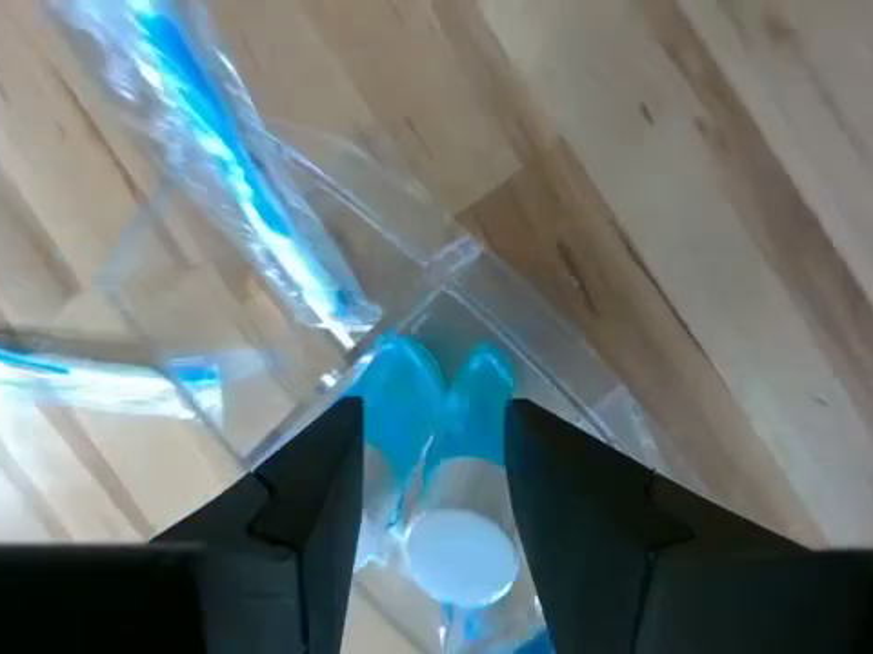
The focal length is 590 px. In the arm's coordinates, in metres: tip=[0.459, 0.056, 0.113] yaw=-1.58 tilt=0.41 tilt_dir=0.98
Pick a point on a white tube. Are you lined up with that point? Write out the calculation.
White tube: at (455, 545)
Going straight down, the gripper lands at: (508, 361)
Error right in the image ≈ 0.003 m
Error up in the image ≈ -0.021 m
Image right, in the arm's axes = (cos(yaw), sin(yaw)) = (cos(-1.58), sin(-1.58)) = (-0.009, -1.000)
Image up, in the arm's axes = (-sin(yaw), cos(yaw)) = (1.000, -0.009)
Move = error right × image right + error up × image up = 0.003 × (-0.009, -1.000) + (-0.021) × (1.000, -0.009) = (-0.021, -0.003) m
New position = tip + move = (0.459, 0.056) + (-0.021, -0.003) = (0.438, 0.053) m
Length of the move = √((-0.021)² + (-0.003)²) = 0.021 m
Lined up (within 0.02 m)? 0.021 ≥ 0.02, so no
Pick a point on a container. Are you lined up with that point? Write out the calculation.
Container: at (401, 346)
Going straight down, the gripper lands at: (508, 361)
Error right in the image ≈ -0.036 m
Error up in the image ≈ 0.004 m
Image right, in the arm's axes = (cos(yaw), sin(yaw)) = (cos(-1.58), sin(-1.58)) = (-0.009, -1.000)
Image up, in the arm's axes = (-sin(yaw), cos(yaw)) = (1.000, -0.009)
Move = error right × image right + error up × image up = -0.036 × (-0.009, -1.000) + 0.004 × (1.000, -0.009) = (0.004, 0.036) m
New position = tip + move = (0.459, 0.056) + (0.004, 0.036) = (0.463, 0.092) m
Length of the move = √(0.004² + 0.036²) = 0.036 m
Lined up (within 0.02 m)? 0.036 ≥ 0.02, so no
